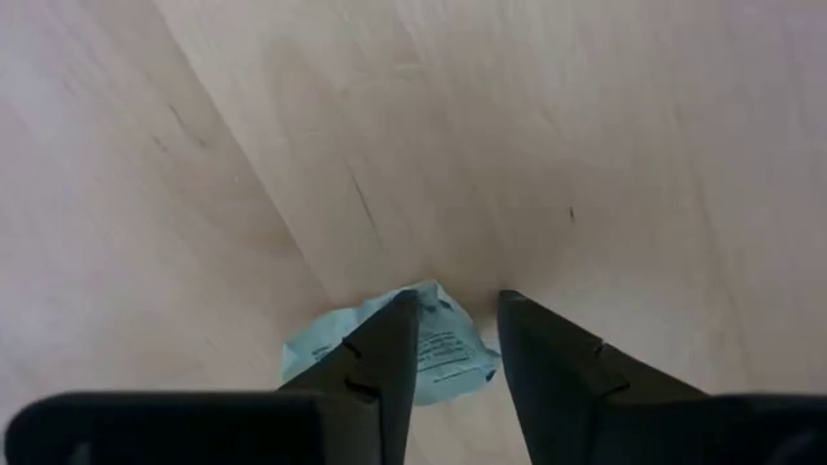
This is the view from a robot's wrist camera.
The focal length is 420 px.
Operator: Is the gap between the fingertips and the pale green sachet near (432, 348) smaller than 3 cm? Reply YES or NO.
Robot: YES
